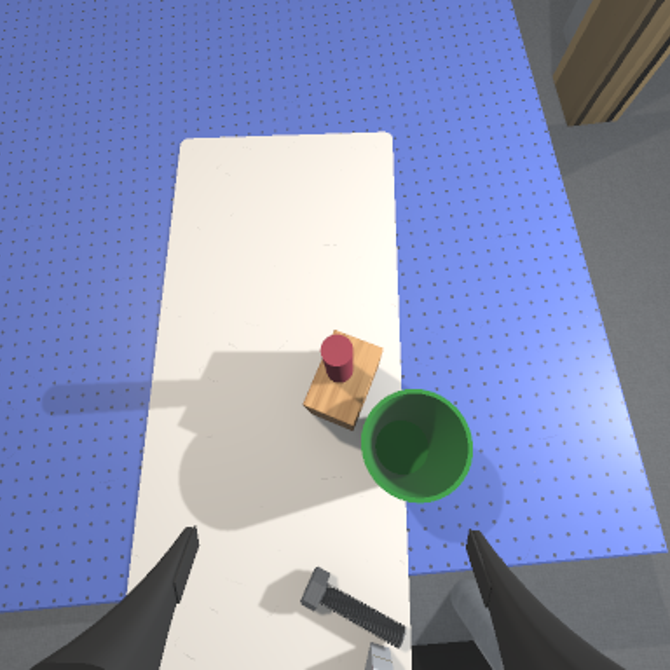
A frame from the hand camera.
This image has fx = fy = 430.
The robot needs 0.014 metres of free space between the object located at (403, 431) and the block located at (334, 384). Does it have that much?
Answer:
Nope.
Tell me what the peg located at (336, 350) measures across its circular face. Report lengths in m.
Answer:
0.019
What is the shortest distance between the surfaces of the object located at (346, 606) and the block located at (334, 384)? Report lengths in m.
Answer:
0.105
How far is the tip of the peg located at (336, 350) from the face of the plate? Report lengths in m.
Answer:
0.060
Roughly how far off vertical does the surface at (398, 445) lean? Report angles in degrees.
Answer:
90
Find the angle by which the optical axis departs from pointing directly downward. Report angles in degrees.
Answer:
16
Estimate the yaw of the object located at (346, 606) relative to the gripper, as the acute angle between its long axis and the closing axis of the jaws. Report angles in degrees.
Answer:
26
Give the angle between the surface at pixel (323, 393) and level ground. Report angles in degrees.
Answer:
0
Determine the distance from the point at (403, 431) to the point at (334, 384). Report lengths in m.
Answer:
0.091
